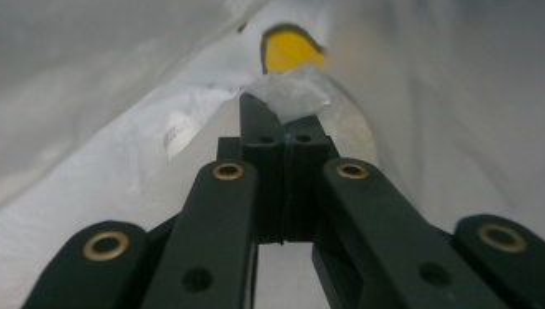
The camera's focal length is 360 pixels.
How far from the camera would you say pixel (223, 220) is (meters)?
About 0.066 meters.
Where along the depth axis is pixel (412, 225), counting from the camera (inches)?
About 2.6 inches.
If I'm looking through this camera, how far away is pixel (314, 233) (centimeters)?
About 9.7 centimeters.
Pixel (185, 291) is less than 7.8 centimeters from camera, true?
Yes.
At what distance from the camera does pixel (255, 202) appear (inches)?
About 2.9 inches.
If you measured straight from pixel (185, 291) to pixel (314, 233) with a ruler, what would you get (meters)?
About 0.051 meters.
